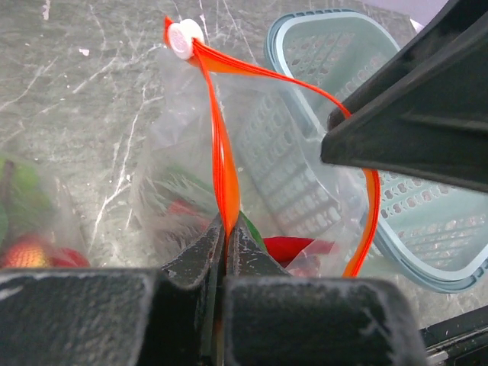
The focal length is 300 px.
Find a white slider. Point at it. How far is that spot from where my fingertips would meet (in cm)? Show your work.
Where the fingertips would meet: at (245, 222), depth: about 14.9 cm
White slider: at (181, 32), depth: about 13.0 cm
Forward = object depth - fingertip depth = 13.0 - 14.9 = -1.9 cm
Right of the fingertips: about -2.8 cm
Down from the fingertips: about -8.5 cm
Total distance = sqrt(forward^2 + right^2 + down^2) = sqrt((-1.9)^2 + (-2.8)^2 + (-8.5)^2) = 9.1 cm
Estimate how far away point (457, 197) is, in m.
0.347
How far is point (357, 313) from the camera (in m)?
0.032
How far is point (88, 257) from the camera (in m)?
0.301
